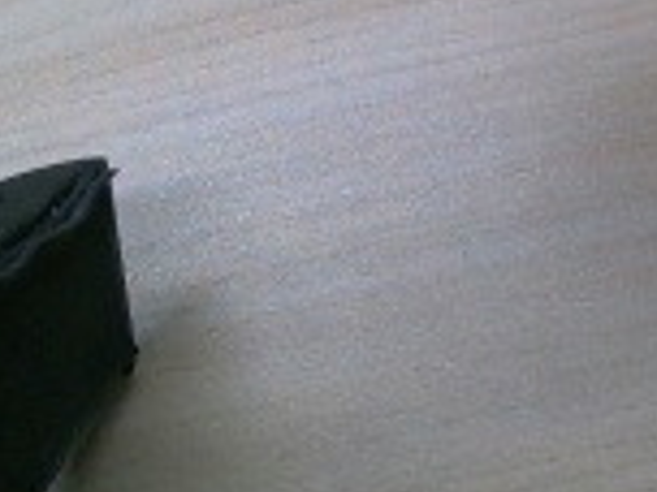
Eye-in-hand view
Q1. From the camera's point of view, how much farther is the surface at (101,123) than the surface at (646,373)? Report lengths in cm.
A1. 2.1 cm

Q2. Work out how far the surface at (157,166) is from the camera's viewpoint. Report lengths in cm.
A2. 11.5 cm

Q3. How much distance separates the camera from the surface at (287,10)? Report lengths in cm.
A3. 12.0 cm

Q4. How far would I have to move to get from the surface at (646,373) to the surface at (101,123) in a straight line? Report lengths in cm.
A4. 7.0 cm

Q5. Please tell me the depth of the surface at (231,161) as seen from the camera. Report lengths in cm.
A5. 11.4 cm

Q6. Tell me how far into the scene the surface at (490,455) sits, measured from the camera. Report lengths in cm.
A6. 9.9 cm

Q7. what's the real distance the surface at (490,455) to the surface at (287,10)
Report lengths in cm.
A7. 6.0 cm

